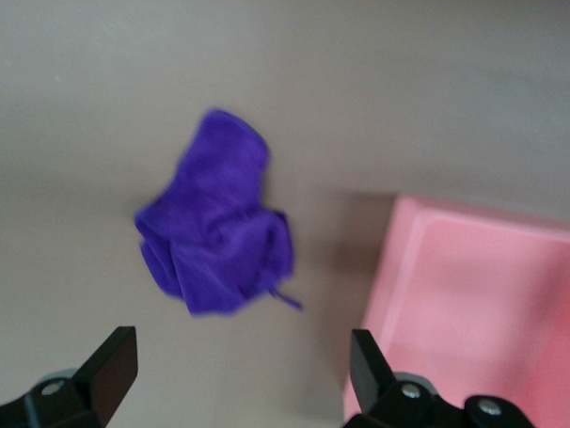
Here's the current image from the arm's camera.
What's the left-right separation from the fingertips to the pink bin at (476,306)? Use a full sentence. -> To line the gripper up with the pink bin at (476,306), it needs to move 26.6 cm right.
Where does the cloth at (217,255) sit, left or right, with respect to the gripper? Use a full sentence. -> From the hand's current position, the cloth at (217,255) is to the left.
Estimate how far from the lens the cloth at (217,255) is. Use a full sentence. -> From where the picture was taken, the cloth at (217,255) is about 40.5 cm away.
remaining fingertip advance to the pink bin at (476,306)? Use a full sentence. -> In the gripper's forward direction, the gap from the tips to the pink bin at (476,306) measures 26.9 cm.
